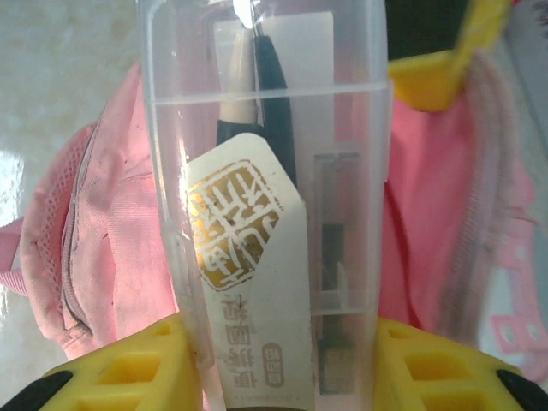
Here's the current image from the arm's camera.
In camera coordinates, the spot at (99, 140) has a depth of 148 mm.
From where the picture was taken, the spot at (547, 135) is about 531 mm away.
The scene depth at the spot at (210, 197) is 62 mm.
